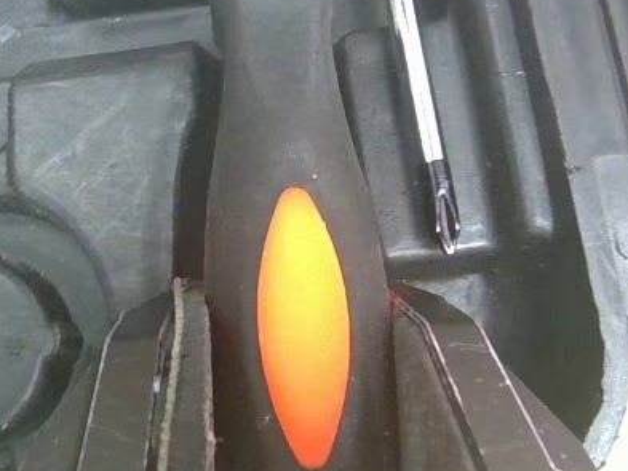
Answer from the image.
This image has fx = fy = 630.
How far from the camera would you say the spot at (467, 39) is?
A) 6 centimeters B) 12 centimeters C) 23 centimeters
=> B
Estimate depth: the spot at (51, 248).
A) 11 centimeters B) 4 centimeters C) 7 centimeters D) 20 centimeters
=> A
Which object, the spot at (128, 326) or the spot at (473, 225), has more distance to the camera?
A) the spot at (473, 225) B) the spot at (128, 326)
=> A
